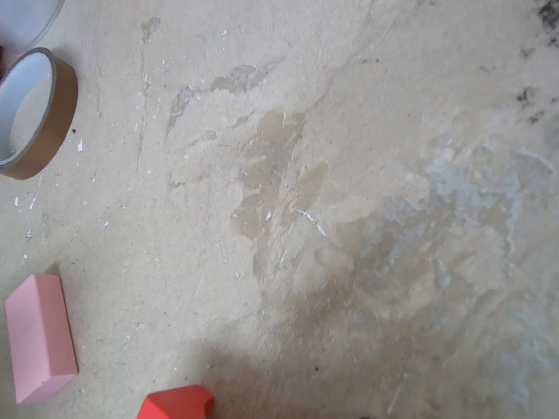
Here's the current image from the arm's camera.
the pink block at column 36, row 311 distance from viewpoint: 18.0 cm
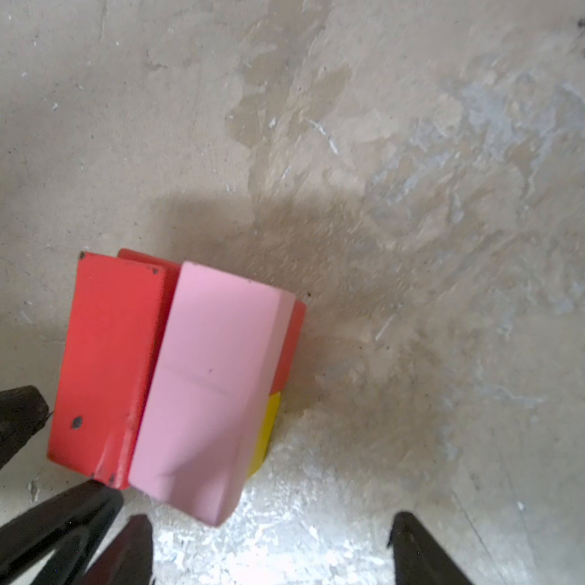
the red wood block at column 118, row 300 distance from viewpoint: 10.8 cm
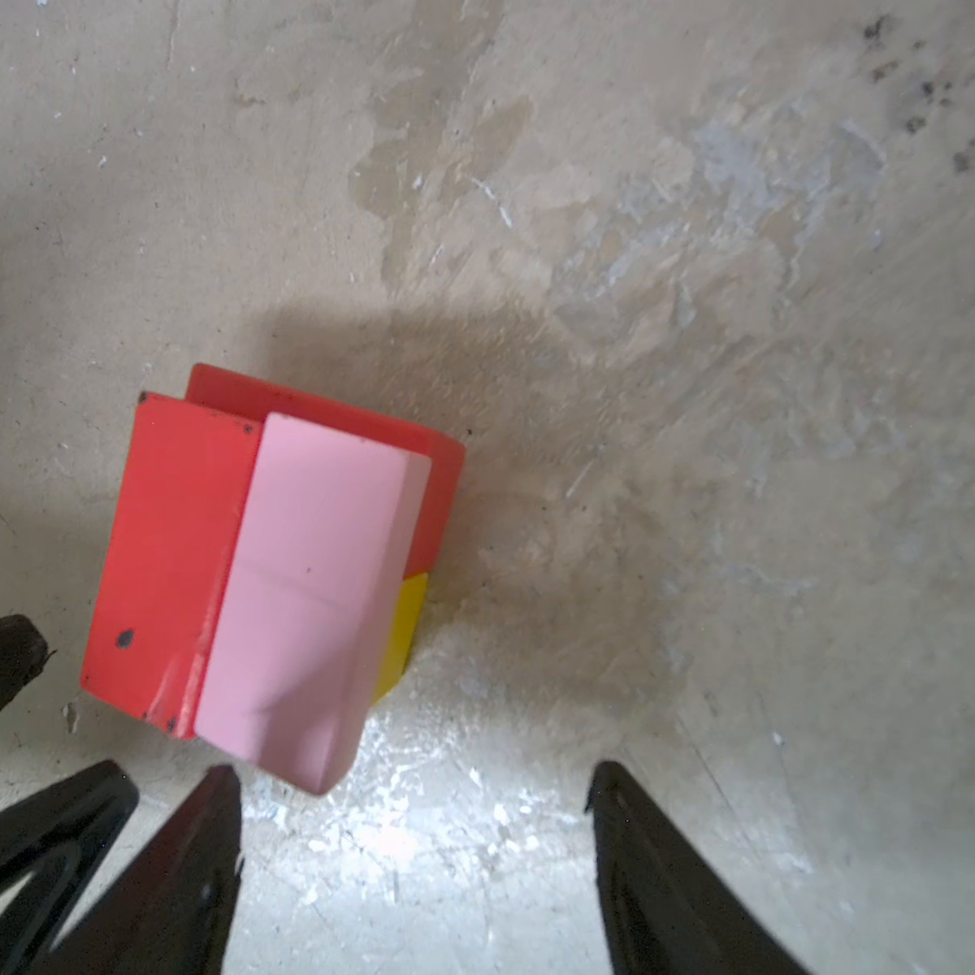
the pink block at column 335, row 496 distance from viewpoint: 9.8 cm
